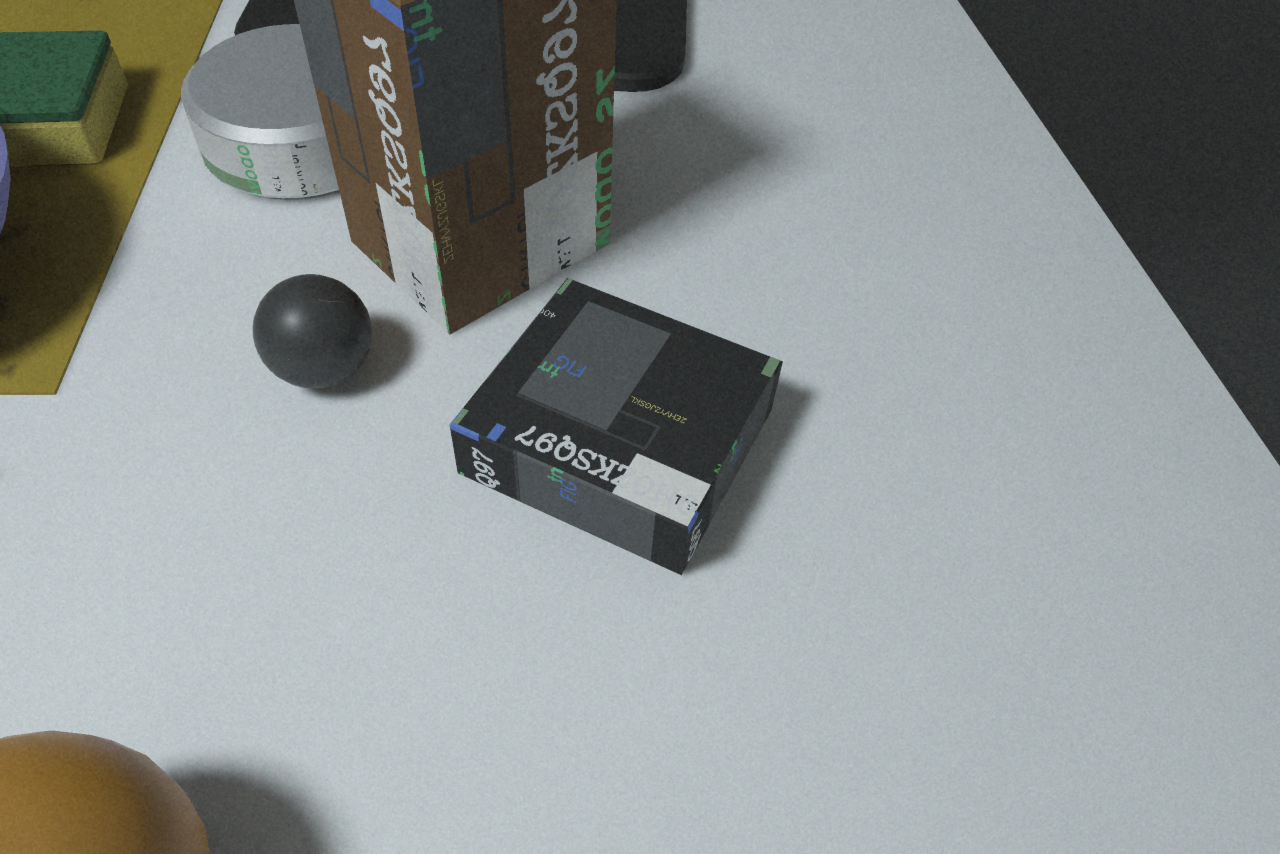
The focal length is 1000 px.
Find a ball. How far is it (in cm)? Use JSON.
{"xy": [312, 331], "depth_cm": 33.1}
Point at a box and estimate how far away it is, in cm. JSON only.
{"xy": [617, 422], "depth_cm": 32.1}
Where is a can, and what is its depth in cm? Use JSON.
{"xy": [260, 115], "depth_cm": 40.0}
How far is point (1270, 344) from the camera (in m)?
1.530
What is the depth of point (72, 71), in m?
0.422
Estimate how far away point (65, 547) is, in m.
0.316
